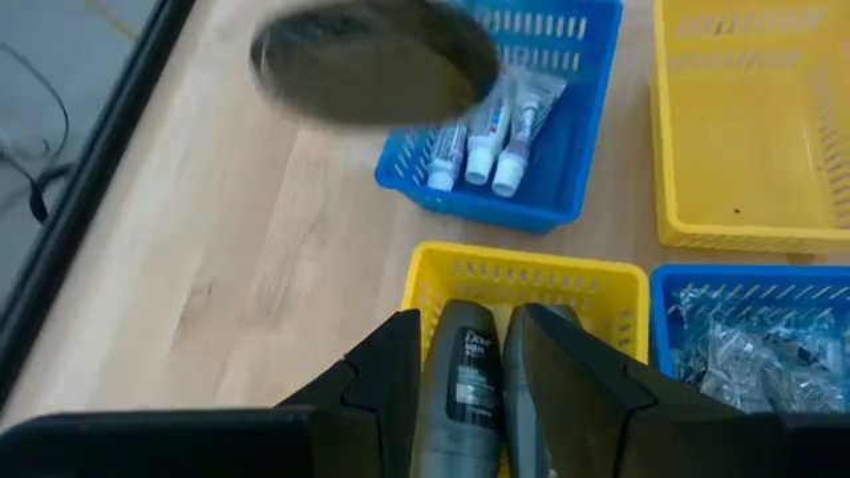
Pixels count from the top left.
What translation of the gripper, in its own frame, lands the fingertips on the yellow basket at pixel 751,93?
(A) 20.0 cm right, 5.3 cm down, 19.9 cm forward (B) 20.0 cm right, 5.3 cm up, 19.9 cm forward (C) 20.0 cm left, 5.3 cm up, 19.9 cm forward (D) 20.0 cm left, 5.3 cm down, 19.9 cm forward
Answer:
B
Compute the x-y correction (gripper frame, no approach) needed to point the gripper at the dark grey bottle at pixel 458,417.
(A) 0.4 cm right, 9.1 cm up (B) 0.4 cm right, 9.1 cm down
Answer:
B
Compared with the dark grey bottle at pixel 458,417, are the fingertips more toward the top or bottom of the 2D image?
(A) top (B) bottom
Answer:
A
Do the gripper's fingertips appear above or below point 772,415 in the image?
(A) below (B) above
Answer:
B
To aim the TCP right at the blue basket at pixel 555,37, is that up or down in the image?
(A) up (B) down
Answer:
A
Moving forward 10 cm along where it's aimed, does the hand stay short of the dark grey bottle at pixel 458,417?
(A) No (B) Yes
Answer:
A
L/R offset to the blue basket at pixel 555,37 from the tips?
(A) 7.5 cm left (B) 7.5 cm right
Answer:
B
